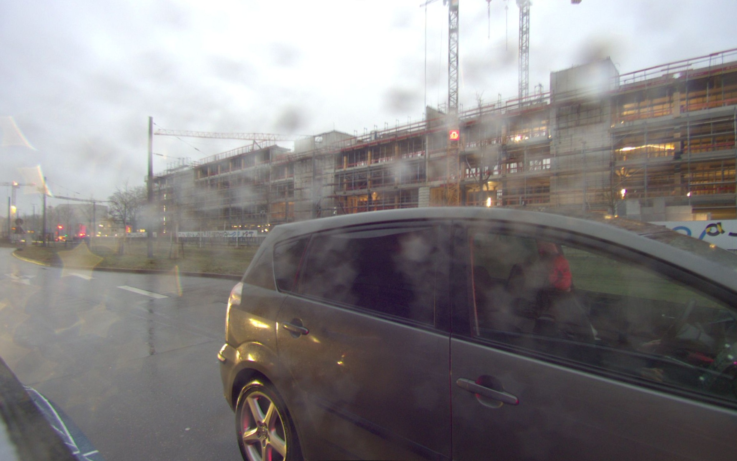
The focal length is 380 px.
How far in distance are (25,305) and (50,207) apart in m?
54.4

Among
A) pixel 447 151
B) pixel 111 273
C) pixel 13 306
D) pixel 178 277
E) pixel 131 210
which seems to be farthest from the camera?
pixel 447 151

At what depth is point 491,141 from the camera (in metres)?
10.1

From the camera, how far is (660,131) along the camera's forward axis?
37641mm

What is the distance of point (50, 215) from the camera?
1982 inches

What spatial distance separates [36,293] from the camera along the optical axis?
32.5ft

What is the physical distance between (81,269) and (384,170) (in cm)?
4745

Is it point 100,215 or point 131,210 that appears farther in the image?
point 100,215

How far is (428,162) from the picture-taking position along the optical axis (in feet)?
175

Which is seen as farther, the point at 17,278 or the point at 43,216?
the point at 43,216

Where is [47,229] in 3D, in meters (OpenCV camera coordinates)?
(-44.59, -0.03, 54.09)

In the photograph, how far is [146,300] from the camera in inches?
340

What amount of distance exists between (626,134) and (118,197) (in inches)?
1770

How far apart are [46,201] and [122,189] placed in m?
35.1

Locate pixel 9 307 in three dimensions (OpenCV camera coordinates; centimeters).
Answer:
(-748, 160, 811)

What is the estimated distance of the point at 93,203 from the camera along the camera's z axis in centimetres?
3731

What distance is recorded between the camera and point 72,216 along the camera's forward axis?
144 ft

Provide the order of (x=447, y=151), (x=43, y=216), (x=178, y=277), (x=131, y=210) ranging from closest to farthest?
1. (x=178, y=277)
2. (x=131, y=210)
3. (x=447, y=151)
4. (x=43, y=216)

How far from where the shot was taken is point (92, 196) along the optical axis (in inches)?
1469

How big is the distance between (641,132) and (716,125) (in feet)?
18.4

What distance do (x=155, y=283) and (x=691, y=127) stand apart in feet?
150

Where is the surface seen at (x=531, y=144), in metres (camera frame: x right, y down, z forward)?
(19.24, -9.41, 43.82)

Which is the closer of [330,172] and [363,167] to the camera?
[363,167]
